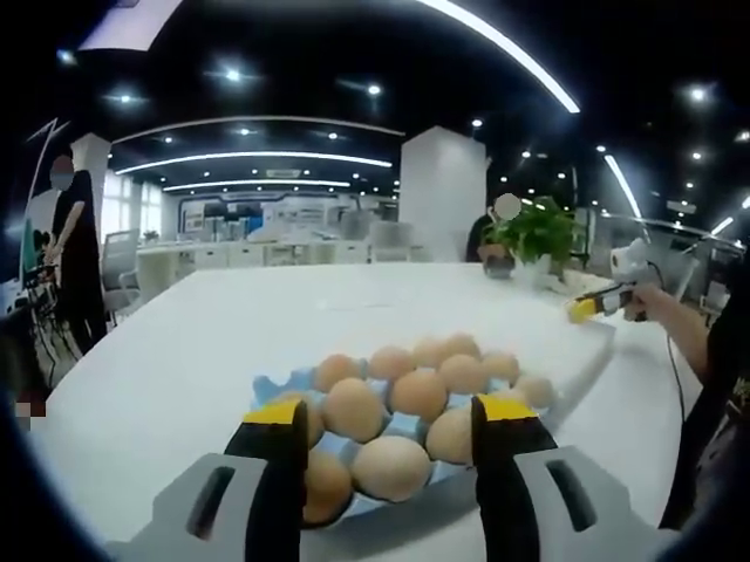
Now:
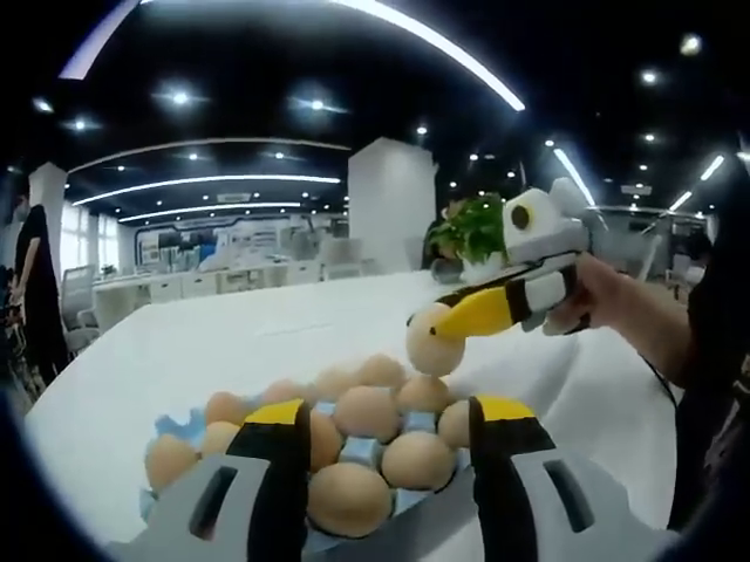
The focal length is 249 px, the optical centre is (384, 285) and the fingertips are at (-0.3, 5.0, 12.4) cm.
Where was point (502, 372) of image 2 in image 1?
[543, 365]
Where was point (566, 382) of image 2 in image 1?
[601, 377]
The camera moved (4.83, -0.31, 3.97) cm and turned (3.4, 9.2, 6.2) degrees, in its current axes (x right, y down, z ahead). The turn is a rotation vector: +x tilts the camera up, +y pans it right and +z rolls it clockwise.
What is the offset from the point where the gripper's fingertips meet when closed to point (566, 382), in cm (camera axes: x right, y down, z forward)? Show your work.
In image 1: (601, 377)
Lens distortion: too large to triangulate
Depth: about 21.3 cm
Right of the camera: about 20.9 cm
Down from the camera: about 11.1 cm
From the fingertips = (right, down, depth) - fingertips = (20.9, 11.1, 21.3) - (-0.3, 5.0, 12.4) = (21.2, 6.1, 8.9) cm
Is that point where the fingertips would close? no
